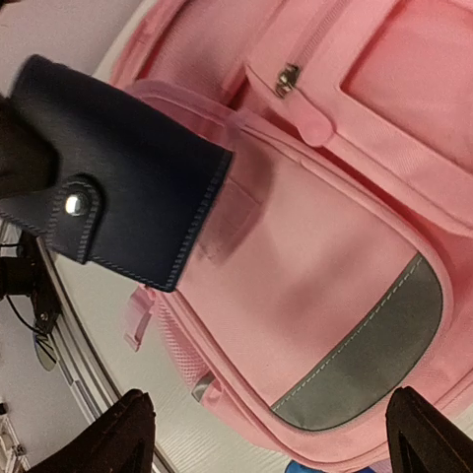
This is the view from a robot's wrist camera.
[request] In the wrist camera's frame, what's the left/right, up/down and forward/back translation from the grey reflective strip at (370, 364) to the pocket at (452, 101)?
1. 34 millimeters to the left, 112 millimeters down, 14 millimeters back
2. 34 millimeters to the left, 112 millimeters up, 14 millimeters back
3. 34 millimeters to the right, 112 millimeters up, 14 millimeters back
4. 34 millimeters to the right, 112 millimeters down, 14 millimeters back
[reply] 3
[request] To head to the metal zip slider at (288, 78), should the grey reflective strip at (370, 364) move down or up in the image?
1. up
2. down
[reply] 1
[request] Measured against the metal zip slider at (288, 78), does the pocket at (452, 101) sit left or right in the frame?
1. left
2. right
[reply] 2
